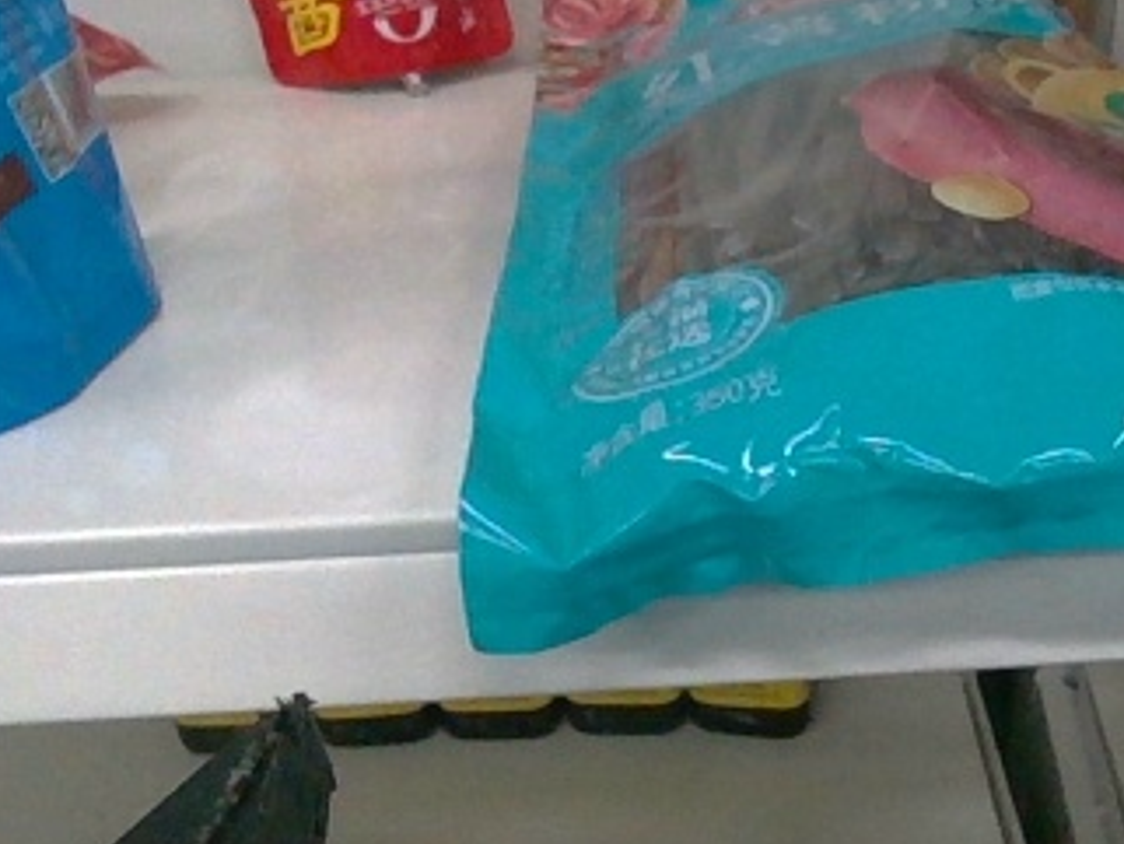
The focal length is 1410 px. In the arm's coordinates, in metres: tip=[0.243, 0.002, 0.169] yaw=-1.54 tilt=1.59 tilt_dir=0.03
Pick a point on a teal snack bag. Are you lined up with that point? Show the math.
Teal snack bag: at (1020, 278)
Where the gripper would land, going straight down: below the picture
Error right in the picture ≈ 0.038 m
Error up in the picture ≈ 0.163 m
Picture right, in the arm's axes = (cos(yaw), sin(yaw)) = (cos(-1.54), sin(-1.54)) = (0.031, -1.000)
Picture up, in the arm's axes = (-sin(yaw), cos(yaw)) = (1.000, 0.031)
Move = error right × picture right + error up × picture up = 0.038 × (0.031, -1.000) + 0.163 × (1.000, 0.031) = (0.164, -0.033) m
New position = tip + move = (0.243, 0.002) + (0.164, -0.033) = (0.407, -0.031) m
Distance to move = √(0.164² + (-0.033)²) = 0.167 m
Lined up (within 0.02 m)? 0.167 ≥ 0.02, so no
